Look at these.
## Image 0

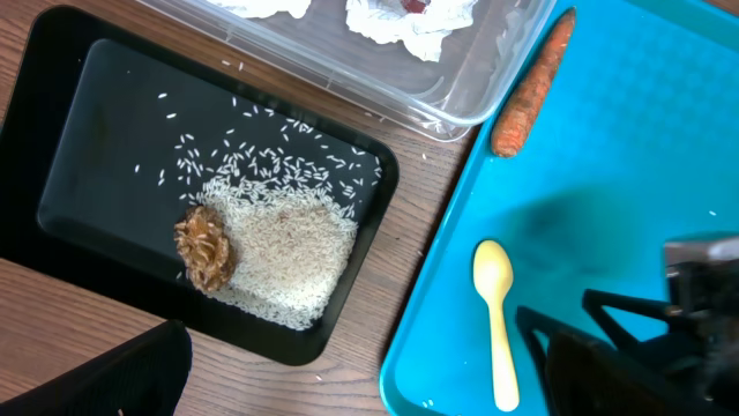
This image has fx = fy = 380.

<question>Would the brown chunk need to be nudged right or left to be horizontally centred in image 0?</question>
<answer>Right.</answer>
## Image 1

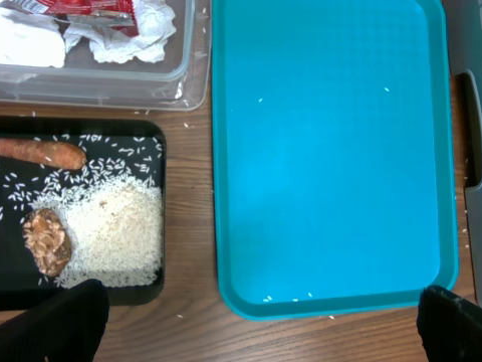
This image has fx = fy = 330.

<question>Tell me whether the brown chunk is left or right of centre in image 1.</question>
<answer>Left.</answer>
